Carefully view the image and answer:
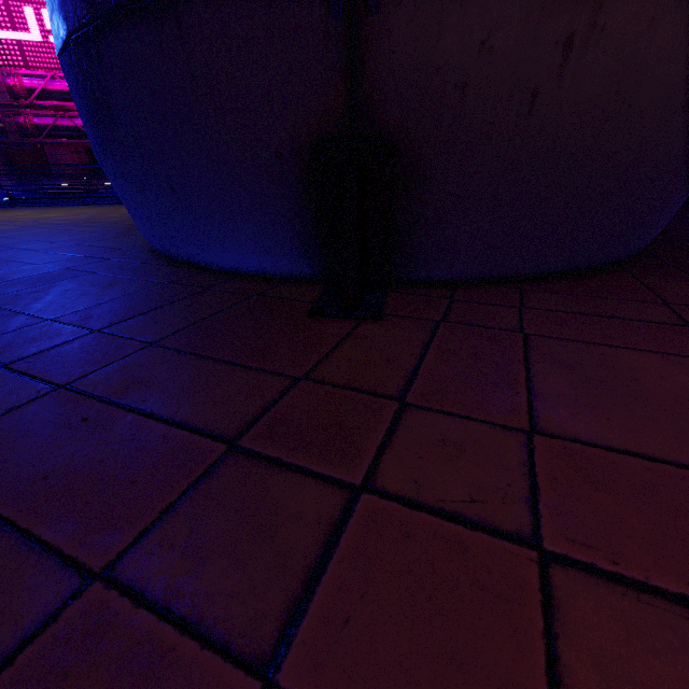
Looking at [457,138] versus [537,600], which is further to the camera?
[457,138]

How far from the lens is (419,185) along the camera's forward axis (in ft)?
7.22

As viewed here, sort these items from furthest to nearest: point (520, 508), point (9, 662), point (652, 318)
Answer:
point (652, 318) → point (520, 508) → point (9, 662)

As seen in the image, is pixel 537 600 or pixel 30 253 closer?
pixel 537 600

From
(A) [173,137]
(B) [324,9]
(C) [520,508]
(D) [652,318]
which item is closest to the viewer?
(C) [520,508]

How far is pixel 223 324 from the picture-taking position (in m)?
2.02

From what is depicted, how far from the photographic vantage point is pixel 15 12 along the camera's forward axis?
2600 centimetres

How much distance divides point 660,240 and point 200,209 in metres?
5.51

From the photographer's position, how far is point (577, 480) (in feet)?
3.19

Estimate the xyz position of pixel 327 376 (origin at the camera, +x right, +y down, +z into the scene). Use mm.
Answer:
(-72, 137, 1491)

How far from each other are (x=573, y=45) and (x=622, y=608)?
8.22 feet

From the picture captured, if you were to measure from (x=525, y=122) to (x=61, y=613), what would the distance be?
9.08 ft

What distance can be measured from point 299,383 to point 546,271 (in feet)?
8.02

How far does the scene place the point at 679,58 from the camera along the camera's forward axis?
2023 millimetres

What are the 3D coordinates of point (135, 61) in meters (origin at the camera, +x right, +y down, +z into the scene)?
(-1.36, -1.84, 2.24)

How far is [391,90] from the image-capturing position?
191 cm

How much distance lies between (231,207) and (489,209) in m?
1.83

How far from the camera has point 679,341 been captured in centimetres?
177

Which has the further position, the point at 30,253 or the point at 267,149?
the point at 30,253

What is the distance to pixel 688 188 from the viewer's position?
305 centimetres

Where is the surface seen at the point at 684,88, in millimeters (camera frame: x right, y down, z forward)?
(2107, -1586, 2137)

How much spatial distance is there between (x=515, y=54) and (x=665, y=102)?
1.14 meters

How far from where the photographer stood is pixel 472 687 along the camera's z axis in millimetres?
582
